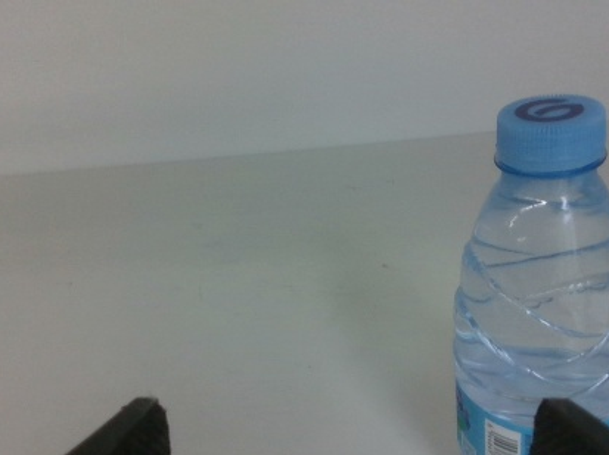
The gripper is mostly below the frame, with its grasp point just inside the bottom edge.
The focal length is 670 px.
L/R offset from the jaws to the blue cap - right 6 centimeters
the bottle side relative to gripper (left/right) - right
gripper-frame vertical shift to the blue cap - up 4 centimeters
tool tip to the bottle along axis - 9 centimeters
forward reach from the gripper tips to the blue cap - 9 centimeters
